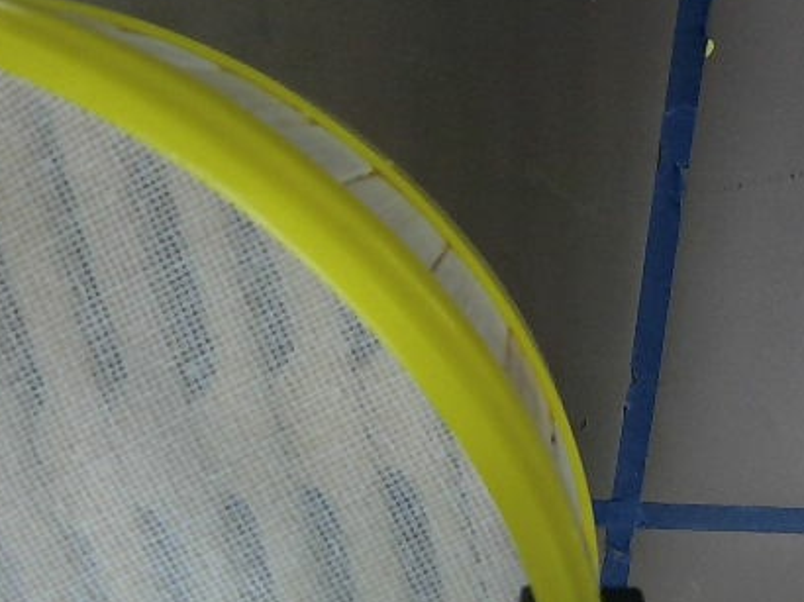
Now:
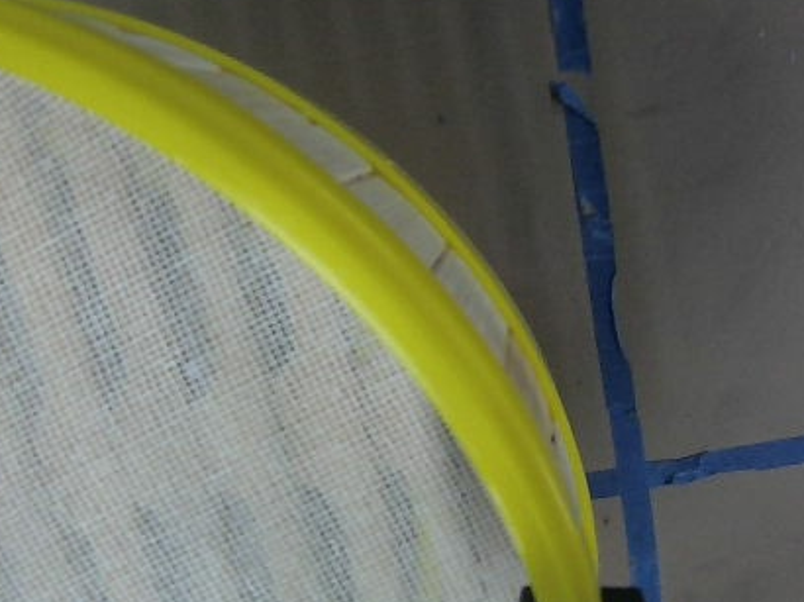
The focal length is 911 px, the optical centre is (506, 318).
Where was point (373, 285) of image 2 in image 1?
moved
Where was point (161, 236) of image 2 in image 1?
moved
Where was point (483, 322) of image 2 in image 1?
moved
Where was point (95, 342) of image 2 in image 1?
moved
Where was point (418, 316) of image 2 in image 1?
moved
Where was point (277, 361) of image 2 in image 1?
moved
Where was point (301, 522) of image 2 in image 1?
moved
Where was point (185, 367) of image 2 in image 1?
moved
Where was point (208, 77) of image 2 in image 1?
on the gripper
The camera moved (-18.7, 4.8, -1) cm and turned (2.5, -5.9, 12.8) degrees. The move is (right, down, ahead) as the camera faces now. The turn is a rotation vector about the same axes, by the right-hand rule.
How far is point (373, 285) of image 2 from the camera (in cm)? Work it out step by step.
Same point in image 1: it moved, so can't triangulate
Estimated depth ≈ 10.1 cm
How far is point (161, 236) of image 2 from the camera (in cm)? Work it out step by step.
Same point in image 1: it moved, so can't triangulate
Estimated depth ≈ 13.8 cm
